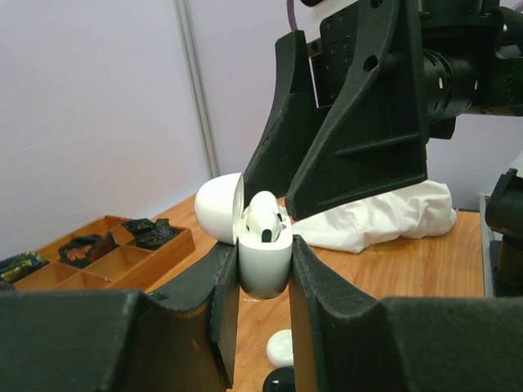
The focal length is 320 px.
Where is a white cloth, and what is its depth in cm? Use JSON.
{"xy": [417, 211], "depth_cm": 54.7}
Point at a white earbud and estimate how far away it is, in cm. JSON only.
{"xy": [262, 222], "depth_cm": 12.0}
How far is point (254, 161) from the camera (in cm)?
18.0
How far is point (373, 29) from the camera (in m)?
0.15
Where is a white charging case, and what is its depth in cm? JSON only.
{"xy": [221, 211], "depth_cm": 11.5}
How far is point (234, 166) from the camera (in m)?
1.01
